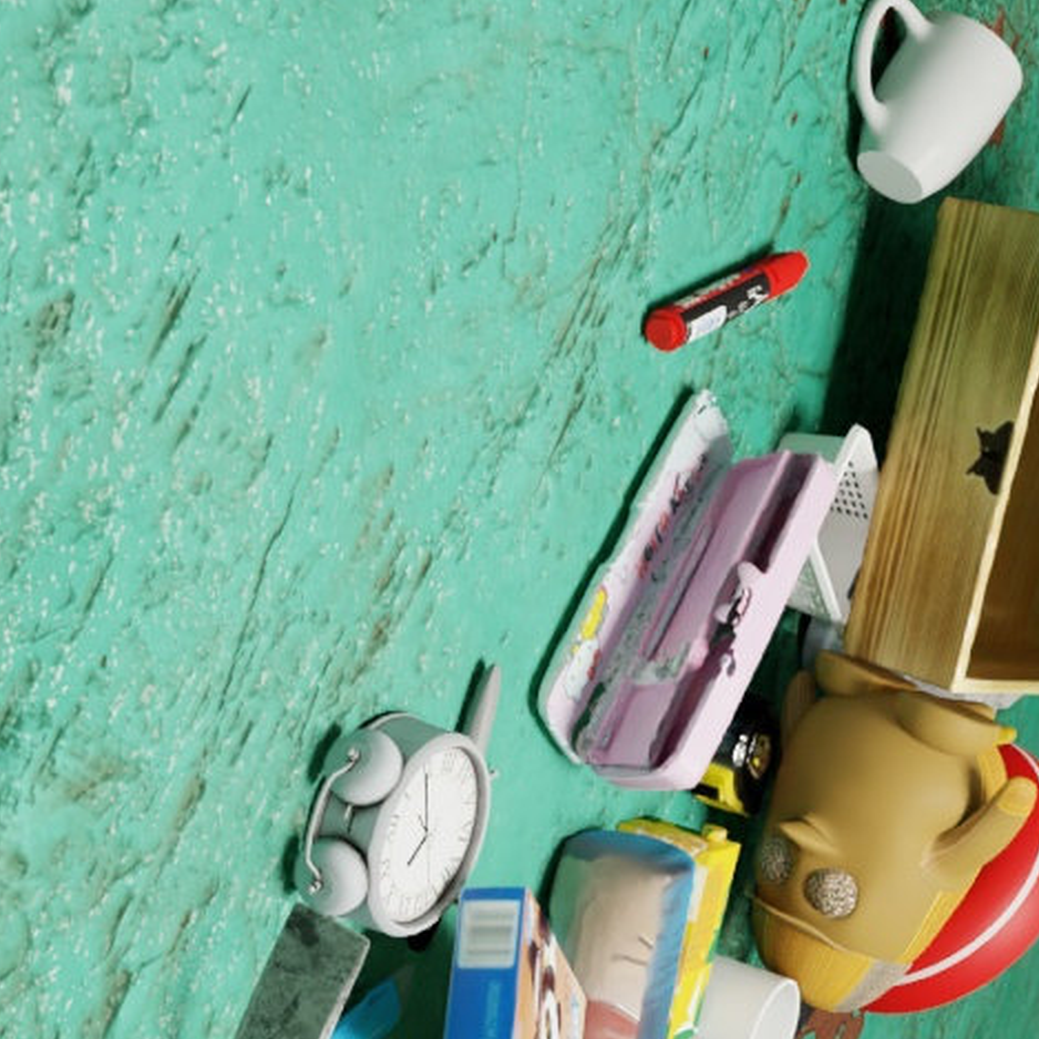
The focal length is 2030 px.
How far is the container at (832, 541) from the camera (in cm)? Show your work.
Endpoints: (826, 434), (838, 630)
Actual size ≈ 11.7 cm
Apparent size = √((838 - 826)² + (630 - 434)²) = 196 px
Depth = focal length × actual size / apparent size = 2030 × 11.7 / 196 = 121.2 cm
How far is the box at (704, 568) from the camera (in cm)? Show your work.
Endpoints: (790, 449), (613, 785)
Actual size ≈ 19.3 cm
Apparent size = √((790 - 613)² + (785 - 449)²) = 380 px
Depth = focal length × actual size / apparent size = 2030 × 19.3 / 380 = 103.1 cm
